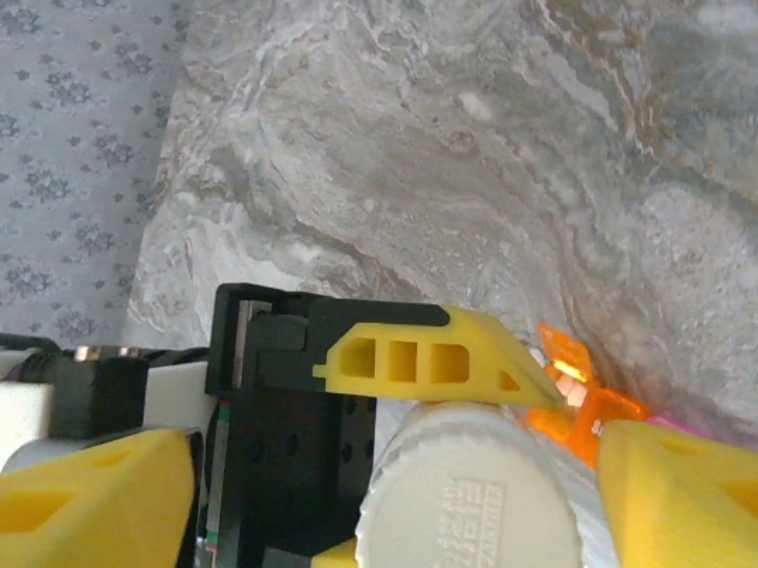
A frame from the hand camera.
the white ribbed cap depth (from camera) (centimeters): 10
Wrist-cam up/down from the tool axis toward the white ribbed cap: down
